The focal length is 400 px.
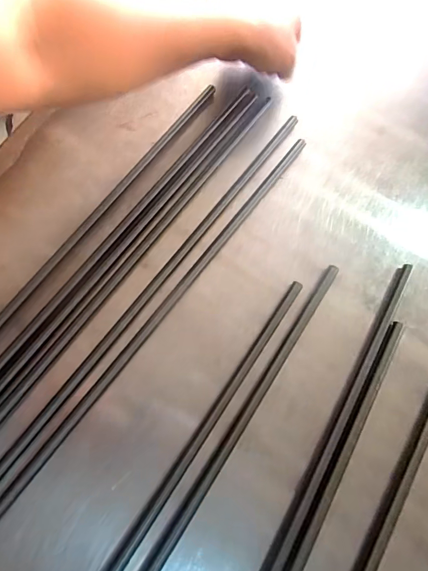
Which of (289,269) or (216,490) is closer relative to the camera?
(216,490)

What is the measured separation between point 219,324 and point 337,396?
0.394ft

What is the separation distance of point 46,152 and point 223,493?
37.7 cm

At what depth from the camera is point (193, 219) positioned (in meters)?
0.41

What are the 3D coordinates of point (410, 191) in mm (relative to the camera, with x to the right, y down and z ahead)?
(200, -105, 454)

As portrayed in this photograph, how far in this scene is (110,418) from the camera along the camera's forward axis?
1.149ft

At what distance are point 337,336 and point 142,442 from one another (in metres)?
0.20

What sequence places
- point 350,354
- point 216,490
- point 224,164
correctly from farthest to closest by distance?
point 224,164, point 350,354, point 216,490

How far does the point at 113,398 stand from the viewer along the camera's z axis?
353 mm

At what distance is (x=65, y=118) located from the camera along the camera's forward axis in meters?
0.43

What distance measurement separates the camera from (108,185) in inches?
15.91

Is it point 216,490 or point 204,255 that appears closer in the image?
point 216,490

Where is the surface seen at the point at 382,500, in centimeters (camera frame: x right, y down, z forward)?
(12.8, 17.1, 35.8)

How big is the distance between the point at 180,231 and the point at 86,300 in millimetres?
117

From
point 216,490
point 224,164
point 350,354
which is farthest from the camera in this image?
point 224,164

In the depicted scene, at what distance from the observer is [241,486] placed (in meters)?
0.35

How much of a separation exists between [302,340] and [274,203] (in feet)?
0.47

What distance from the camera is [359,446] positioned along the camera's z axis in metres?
0.37

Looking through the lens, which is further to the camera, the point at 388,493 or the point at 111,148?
the point at 111,148

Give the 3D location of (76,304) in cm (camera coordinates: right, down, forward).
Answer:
(-13.7, 1.6, 36.5)

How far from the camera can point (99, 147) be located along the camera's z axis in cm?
41.7

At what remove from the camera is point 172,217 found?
1.319 ft

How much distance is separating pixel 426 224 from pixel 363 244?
0.234 feet
